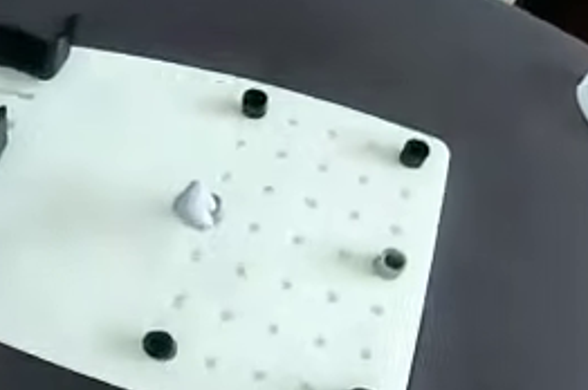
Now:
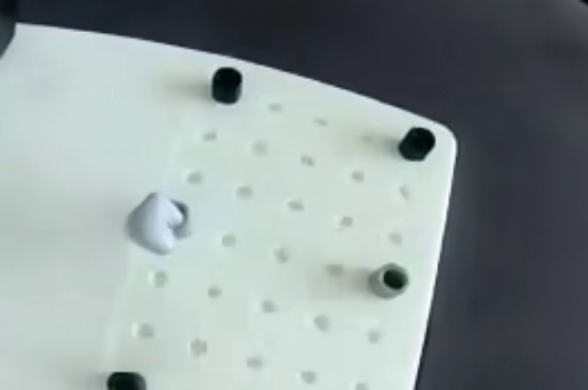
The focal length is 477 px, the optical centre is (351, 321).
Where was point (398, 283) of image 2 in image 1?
[397, 264]
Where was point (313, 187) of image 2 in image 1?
[325, 186]
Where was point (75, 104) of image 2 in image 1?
[123, 113]
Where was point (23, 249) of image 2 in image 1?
[74, 230]
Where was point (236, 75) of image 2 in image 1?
[262, 95]
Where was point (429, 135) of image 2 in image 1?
[425, 146]
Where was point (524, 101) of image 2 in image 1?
[512, 121]
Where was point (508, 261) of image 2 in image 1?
[498, 255]
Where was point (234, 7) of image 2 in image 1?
[259, 40]
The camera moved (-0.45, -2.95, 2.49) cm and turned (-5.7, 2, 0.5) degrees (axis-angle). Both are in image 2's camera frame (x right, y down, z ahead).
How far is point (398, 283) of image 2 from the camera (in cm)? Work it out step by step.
Same point in image 1: (397, 264)
Lens distortion: small
With the camera's turn undone = (397, 264) rotated by (5.7, -2, -0.5) degrees = (380, 215)
Disparity in y = 215 - 283 = -68 px
Pixels from centre = 215 - 321 = -106 px
Depth = (focal length * move down - pixels from centre * move ahead) / disparity = (477 * (-2.95) - (-106) * 2.49) / (-68) = (-1407.15 - (-263.94)) / (-68) = -1143.21 / (-68) = 16.8 cm
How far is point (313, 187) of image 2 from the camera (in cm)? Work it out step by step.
Same point in image 1: (325, 186)
Lens distortion: small
With the camera's turn undone = (325, 186) rotated by (5.7, -2, -0.5) degrees = (306, 133)
Disparity in y = 133 - 187 = -54 px
Pixels from centre = 133 - 321 = -188 px
Depth = (focal length * move down - pixels from centre * move ahead) / disparity = (477 * (-2.95) - (-188) * 2.49) / (-54) = (-1407.15 - (-468.12)) / (-54) = -939.03 / (-54) = 17.4 cm
